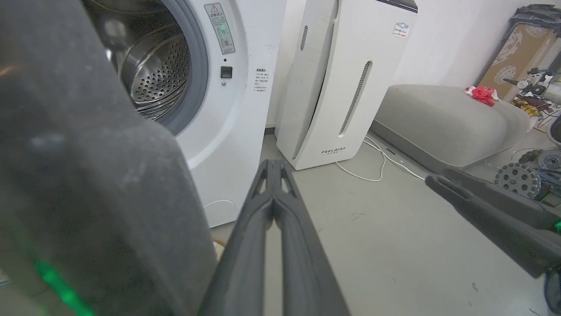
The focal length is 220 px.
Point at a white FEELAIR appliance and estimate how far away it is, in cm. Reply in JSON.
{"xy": [349, 47], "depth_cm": 67.1}
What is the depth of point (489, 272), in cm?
72.1
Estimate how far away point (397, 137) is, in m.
1.24
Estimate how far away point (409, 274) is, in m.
0.67
